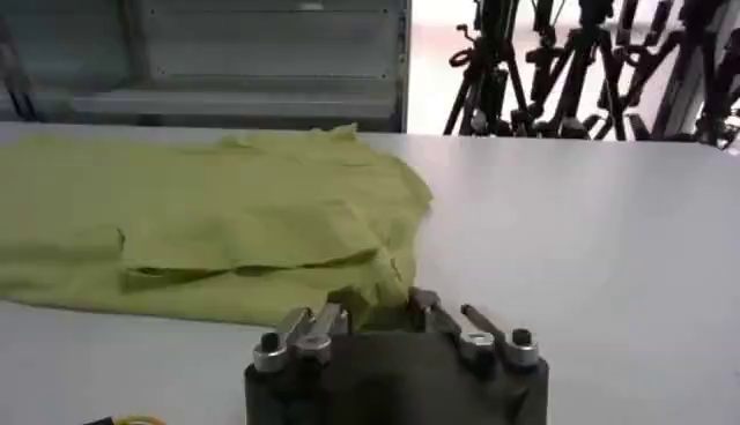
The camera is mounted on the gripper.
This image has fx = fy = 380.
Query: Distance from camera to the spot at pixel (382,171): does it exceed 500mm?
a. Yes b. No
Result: b. No
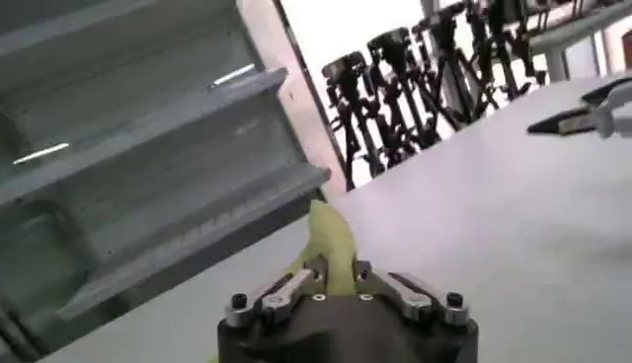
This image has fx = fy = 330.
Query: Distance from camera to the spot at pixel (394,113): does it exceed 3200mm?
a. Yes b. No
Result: b. No
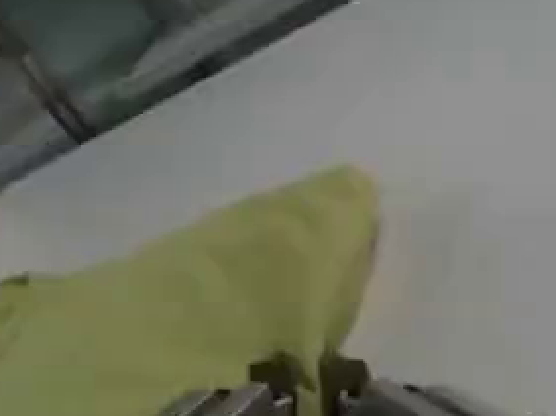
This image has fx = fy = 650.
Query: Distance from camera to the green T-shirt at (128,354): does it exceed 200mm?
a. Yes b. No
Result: a. Yes
